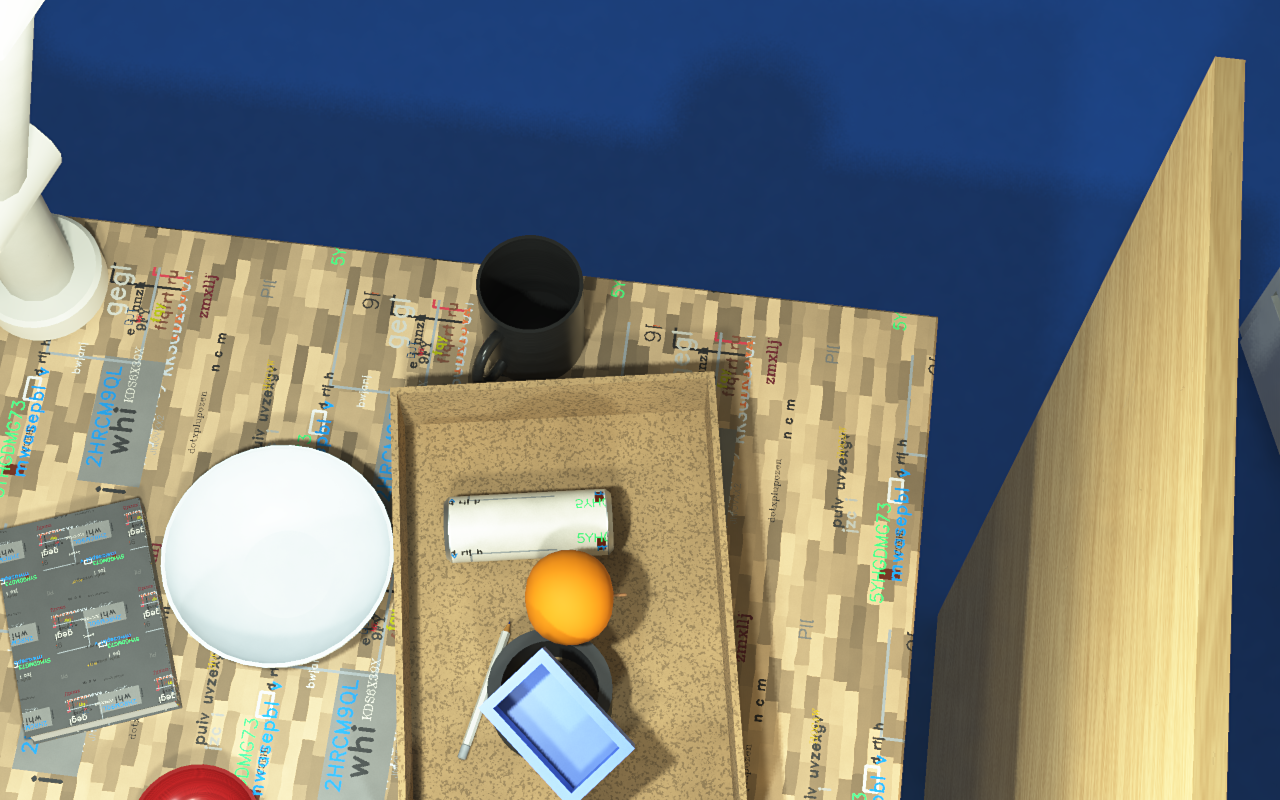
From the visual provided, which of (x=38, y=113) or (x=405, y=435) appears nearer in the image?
(x=405, y=435)

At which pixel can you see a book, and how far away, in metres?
(86,621), 1.762 metres

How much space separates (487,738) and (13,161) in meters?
0.57

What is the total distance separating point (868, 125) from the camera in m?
2.98

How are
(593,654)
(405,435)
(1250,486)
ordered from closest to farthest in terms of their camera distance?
(593,654) < (405,435) < (1250,486)

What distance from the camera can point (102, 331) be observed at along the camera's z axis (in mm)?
1880

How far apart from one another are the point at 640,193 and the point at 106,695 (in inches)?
53.88

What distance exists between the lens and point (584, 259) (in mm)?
2907

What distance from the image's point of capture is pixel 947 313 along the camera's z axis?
288.6 centimetres

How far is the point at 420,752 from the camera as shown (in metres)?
1.75

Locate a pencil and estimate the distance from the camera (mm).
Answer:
(481, 698), 1759 mm

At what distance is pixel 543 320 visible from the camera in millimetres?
1884

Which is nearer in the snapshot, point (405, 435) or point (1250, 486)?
point (405, 435)

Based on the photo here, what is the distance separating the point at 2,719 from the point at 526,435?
0.47 metres

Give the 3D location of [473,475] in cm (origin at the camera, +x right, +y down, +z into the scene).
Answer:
(-13.7, 6.2, 183.4)

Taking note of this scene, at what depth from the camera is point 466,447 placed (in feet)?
6.04

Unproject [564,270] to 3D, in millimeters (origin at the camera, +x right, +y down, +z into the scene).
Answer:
(-62, -106, 1830)

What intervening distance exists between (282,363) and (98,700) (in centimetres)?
32.0

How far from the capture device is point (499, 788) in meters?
1.74
